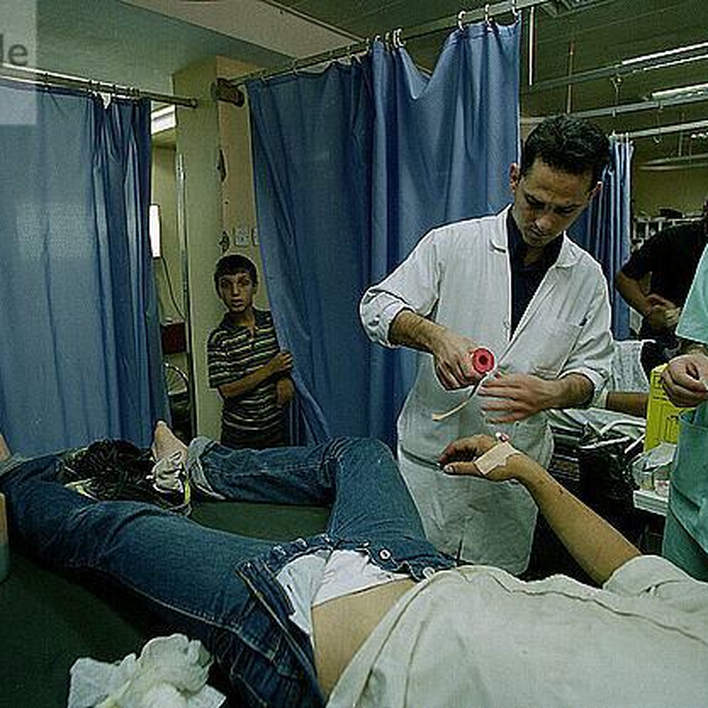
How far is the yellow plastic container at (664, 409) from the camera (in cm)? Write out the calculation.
Edges: (663, 364), (658, 446)
True span ≈ 25.0 cm
Span in the image = √((663 − 658)² + (446 − 364)²) = 82 px
Focal length ≈ 540 px
Distance from the camera = focal length × true span / span in the image = 540 × 25.0 / 82 = 164.6 cm
